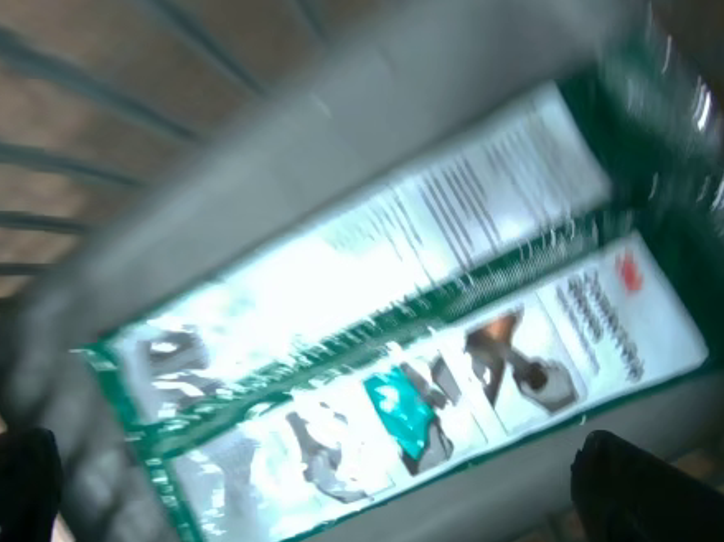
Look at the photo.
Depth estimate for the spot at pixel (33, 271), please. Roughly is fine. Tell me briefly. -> 26 centimeters or so.
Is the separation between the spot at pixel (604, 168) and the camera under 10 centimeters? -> no
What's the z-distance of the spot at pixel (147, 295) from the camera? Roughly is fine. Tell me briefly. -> The depth is 27 centimeters.
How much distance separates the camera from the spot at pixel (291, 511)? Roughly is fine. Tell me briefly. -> Maybe 26 centimeters.
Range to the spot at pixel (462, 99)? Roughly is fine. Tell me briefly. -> The camera is 24 centimeters from the spot at pixel (462, 99).
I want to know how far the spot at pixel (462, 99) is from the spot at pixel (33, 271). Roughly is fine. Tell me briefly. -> Just about 23 centimeters.
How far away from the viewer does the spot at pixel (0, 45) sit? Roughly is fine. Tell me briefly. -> Somewhere near 13 centimeters.
